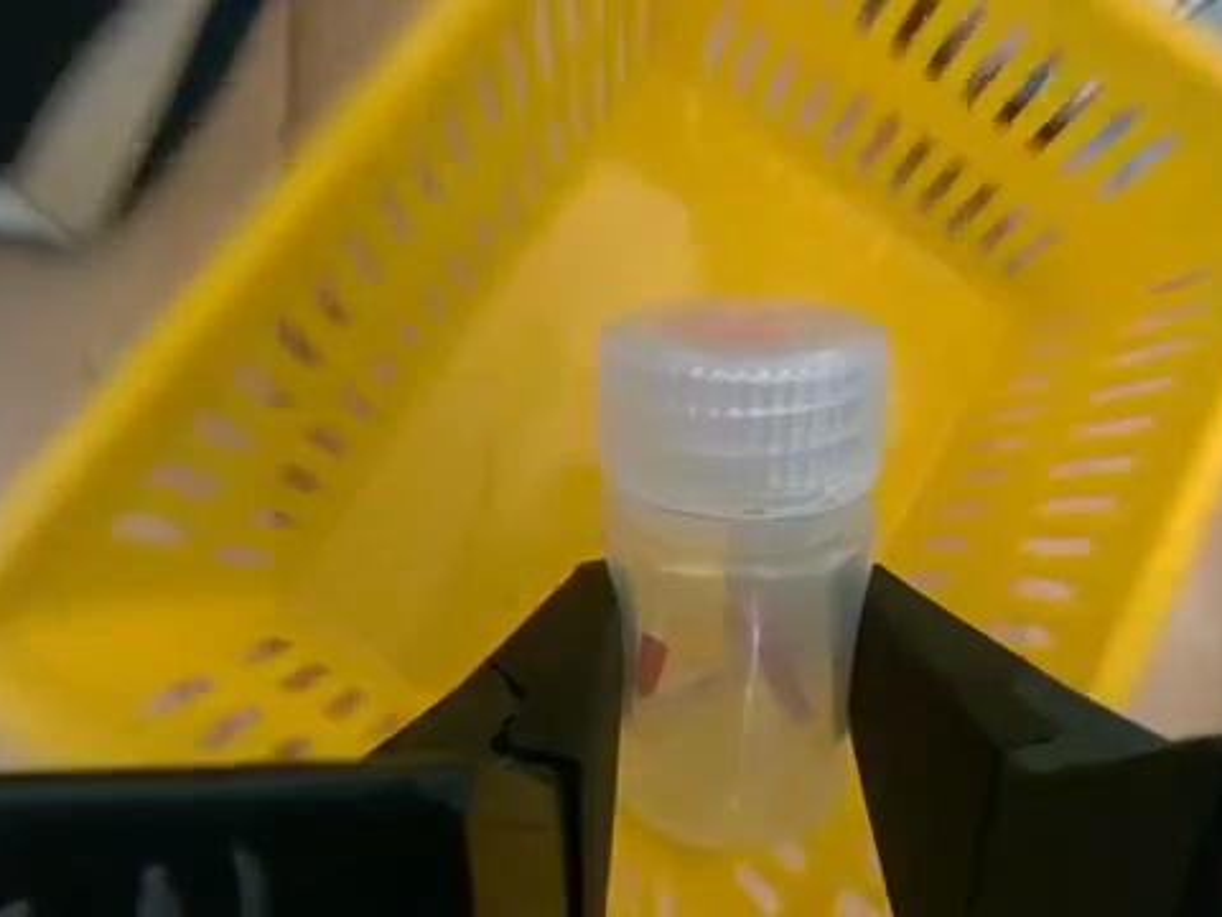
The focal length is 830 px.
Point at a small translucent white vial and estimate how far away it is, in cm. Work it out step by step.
Pixel: (739, 383)
Endpoints: (614, 575), (866, 575)
Span in the image = 866 - 614 = 252 px
Real span: about 2.9 cm
Distance = focal length * real span / span in the image = 830 * 2.9 / 252 = 9.6 cm
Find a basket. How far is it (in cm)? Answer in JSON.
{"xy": [400, 487], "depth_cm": 14.1}
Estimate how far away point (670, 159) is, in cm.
16.6
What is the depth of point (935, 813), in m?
0.075
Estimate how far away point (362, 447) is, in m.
0.139
